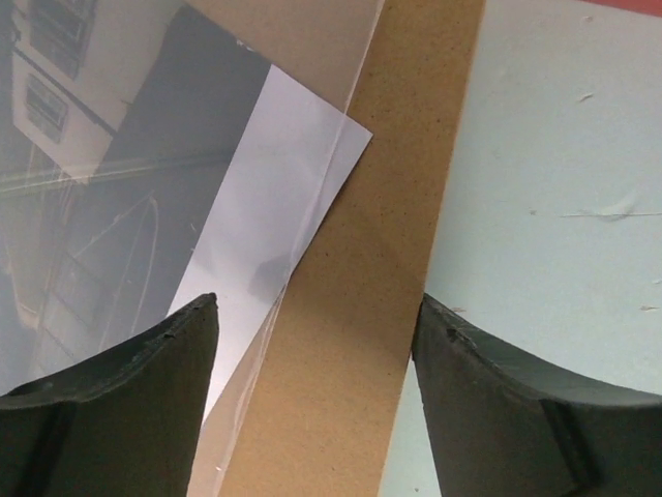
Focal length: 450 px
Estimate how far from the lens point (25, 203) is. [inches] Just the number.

8.4

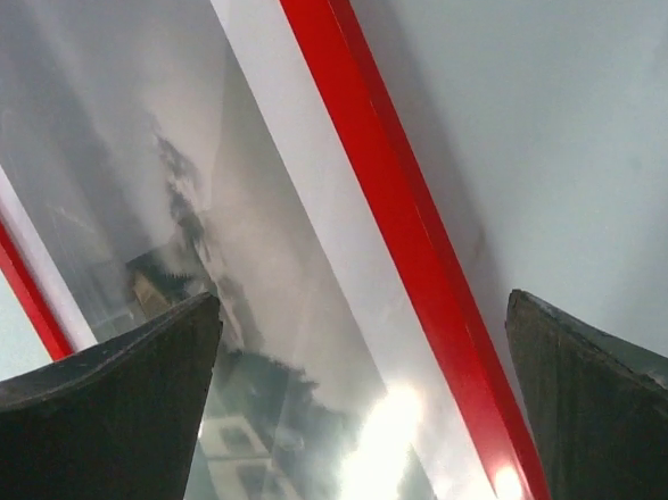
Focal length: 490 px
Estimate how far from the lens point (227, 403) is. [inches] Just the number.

13.3

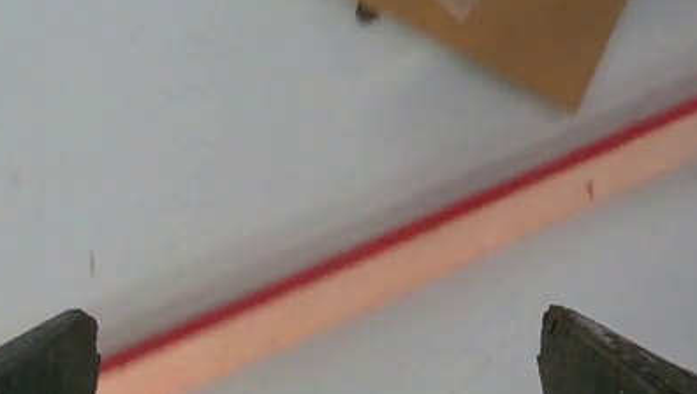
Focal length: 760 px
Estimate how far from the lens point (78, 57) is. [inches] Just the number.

9.3

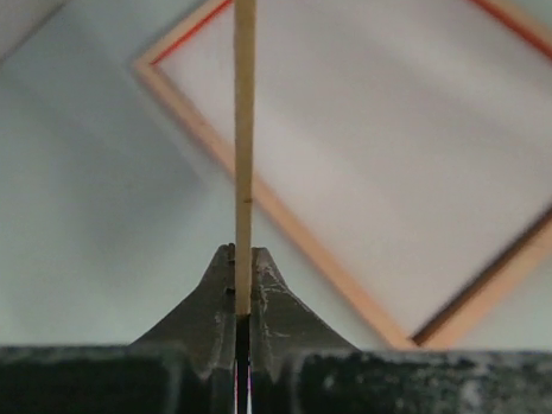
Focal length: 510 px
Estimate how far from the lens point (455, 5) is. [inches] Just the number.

22.1

